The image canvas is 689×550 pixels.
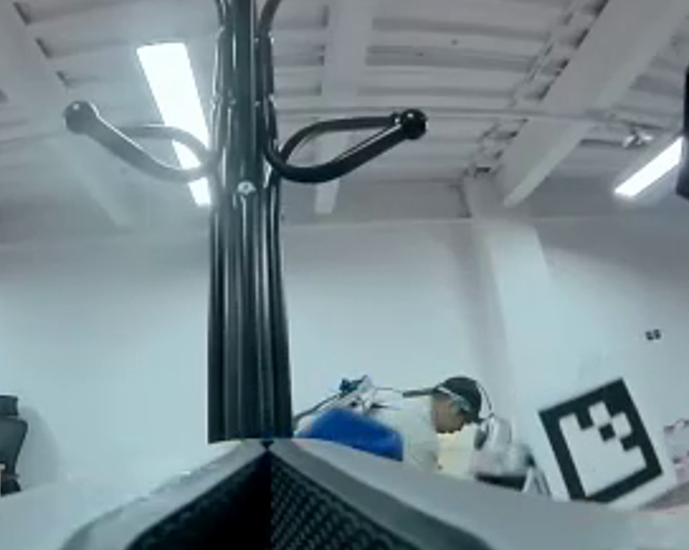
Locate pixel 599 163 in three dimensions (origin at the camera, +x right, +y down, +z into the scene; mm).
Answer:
(2527, -1046, 3448)

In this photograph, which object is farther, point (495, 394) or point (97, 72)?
point (495, 394)

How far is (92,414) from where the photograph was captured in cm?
246.9

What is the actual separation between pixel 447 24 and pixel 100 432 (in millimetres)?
3623

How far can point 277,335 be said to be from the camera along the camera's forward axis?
23.0cm

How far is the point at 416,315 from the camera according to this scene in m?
3.138

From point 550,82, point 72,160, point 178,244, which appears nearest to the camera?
point 72,160

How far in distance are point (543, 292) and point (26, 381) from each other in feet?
14.213

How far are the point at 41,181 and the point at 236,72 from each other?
3456 mm

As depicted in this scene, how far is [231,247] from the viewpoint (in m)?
0.237

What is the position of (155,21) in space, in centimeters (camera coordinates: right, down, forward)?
(-91.7, -130.4, 155.8)

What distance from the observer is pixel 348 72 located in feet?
6.078

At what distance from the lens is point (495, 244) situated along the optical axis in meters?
3.206

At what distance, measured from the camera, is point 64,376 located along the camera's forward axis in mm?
2498

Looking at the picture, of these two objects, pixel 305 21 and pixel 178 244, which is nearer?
pixel 305 21

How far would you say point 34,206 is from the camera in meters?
2.811

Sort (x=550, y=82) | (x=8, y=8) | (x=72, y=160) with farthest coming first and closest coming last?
1. (x=550, y=82)
2. (x=72, y=160)
3. (x=8, y=8)

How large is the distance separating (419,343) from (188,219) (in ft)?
7.139

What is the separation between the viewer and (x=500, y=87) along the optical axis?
7.982 feet

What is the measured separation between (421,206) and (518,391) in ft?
5.621

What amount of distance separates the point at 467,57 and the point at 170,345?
9.471ft

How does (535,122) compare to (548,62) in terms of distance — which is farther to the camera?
(535,122)

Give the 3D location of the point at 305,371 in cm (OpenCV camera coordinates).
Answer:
(-28.5, 73.3, 285.7)
